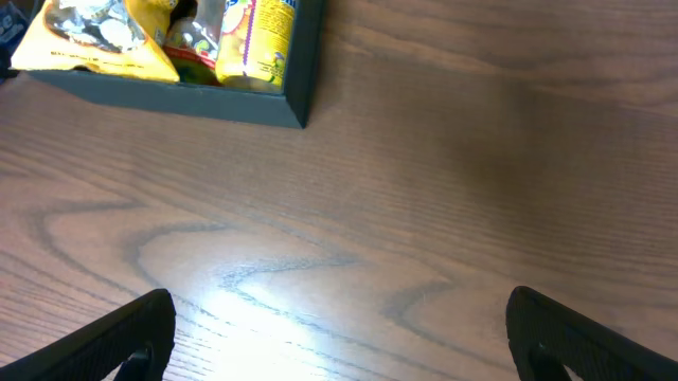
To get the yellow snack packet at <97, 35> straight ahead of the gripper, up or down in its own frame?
Shift up.
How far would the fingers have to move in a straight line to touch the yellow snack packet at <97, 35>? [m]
roughly 0.265 m
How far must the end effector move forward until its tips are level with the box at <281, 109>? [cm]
18.3 cm forward.
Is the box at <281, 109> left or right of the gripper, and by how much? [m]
0.041 m left, approximately.
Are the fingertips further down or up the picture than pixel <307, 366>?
The fingertips are further up in the picture.
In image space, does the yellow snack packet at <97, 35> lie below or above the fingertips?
In the photo, the yellow snack packet at <97, 35> is above the fingertips.
